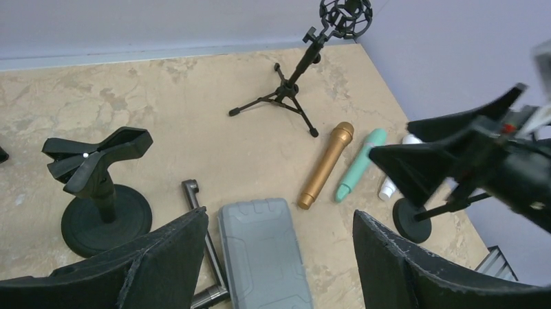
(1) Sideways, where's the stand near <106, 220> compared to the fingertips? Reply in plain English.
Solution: For the fingers to line up with the stand near <106, 220>, the hand should shift 24.5 cm to the left.
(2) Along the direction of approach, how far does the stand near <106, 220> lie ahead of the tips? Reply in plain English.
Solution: The forward distance from the fingertips along the gripper's axis to the stand near <106, 220> is 12.8 cm.
